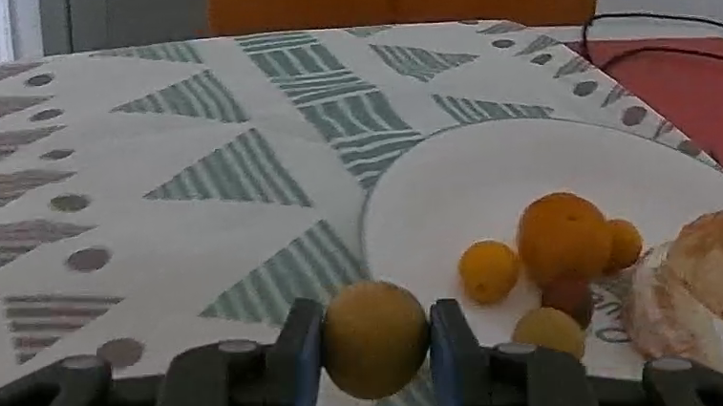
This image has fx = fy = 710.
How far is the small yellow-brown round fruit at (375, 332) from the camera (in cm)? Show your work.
True size ≈ 2.3 cm
Opposite edges: (375, 282), (375, 398)
Size in the image = 398 − 282 = 116 px
Distance = focal length × true size / size in the image = 710 × 2.3 / 116 = 14.1 cm
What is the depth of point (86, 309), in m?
0.257
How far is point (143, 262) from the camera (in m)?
0.282
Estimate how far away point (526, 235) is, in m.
0.291
